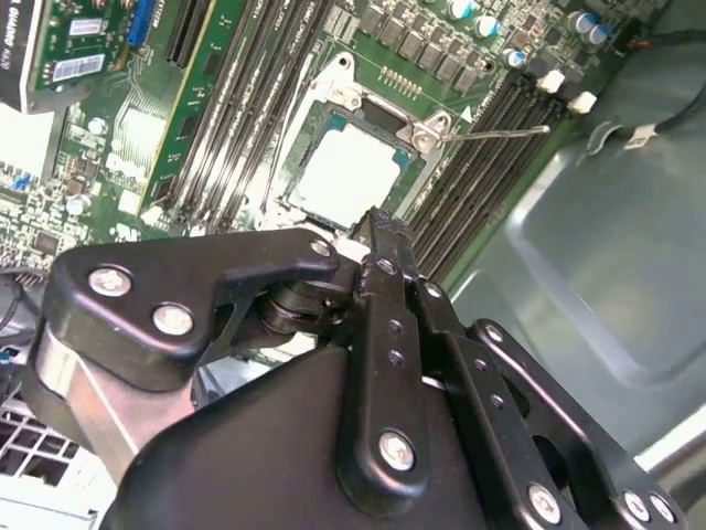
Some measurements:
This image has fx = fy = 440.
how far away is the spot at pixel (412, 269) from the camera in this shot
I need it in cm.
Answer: Approx. 13.7 cm
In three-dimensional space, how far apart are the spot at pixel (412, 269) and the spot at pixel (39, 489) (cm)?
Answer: Approx. 23.8 cm
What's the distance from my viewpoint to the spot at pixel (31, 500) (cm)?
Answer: Approx. 23.1 cm
